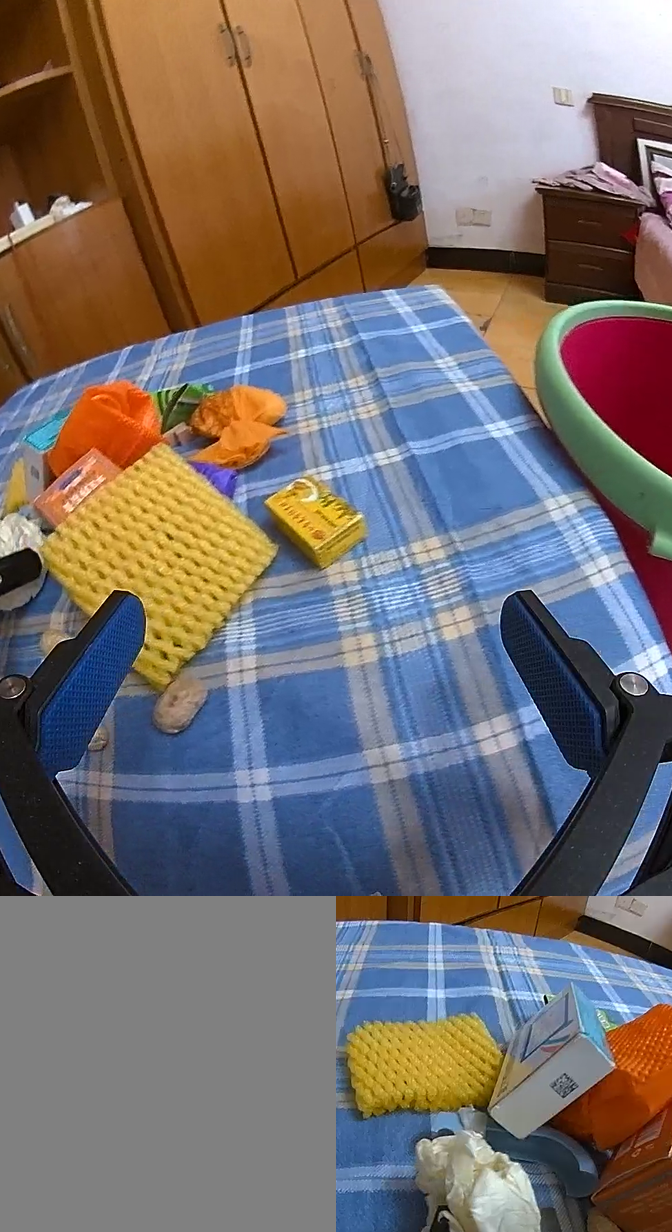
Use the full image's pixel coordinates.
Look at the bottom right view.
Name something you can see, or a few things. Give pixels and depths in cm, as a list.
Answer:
- crumpled white tissue (486,1207): 9.6 cm

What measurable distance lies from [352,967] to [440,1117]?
174mm

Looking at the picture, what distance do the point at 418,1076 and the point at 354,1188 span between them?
0.198ft

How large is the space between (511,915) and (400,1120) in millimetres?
1217

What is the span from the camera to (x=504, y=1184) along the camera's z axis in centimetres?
10.3

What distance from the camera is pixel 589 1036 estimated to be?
123 mm

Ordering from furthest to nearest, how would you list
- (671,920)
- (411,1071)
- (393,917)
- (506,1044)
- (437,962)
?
(671,920), (393,917), (437,962), (506,1044), (411,1071)

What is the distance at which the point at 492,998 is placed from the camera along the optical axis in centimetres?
26.1

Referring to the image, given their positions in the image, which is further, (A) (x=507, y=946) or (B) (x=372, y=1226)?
(A) (x=507, y=946)

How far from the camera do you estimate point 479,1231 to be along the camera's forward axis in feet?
0.301

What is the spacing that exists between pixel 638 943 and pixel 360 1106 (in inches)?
87.73

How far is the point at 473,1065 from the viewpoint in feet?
0.603

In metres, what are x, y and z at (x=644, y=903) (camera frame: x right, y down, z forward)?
(0.828, -0.993, 1.907)

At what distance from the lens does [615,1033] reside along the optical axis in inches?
6.32

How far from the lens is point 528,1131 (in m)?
0.139

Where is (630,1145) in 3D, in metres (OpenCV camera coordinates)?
(0.050, 0.031, 0.133)

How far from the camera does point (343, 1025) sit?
0.696 feet
